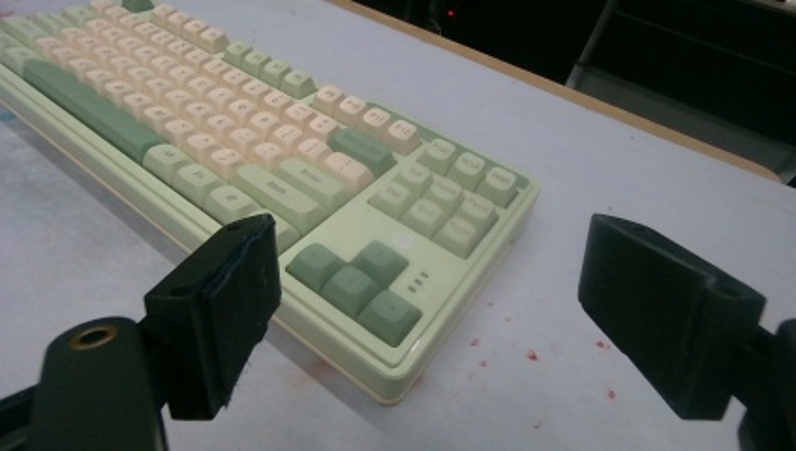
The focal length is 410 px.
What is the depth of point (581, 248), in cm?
25.4
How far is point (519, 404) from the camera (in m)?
0.170
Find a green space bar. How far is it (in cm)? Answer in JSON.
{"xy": [130, 136], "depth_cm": 20.9}
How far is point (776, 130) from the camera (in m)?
1.329
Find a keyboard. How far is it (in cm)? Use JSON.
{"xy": [205, 128], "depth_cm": 22.9}
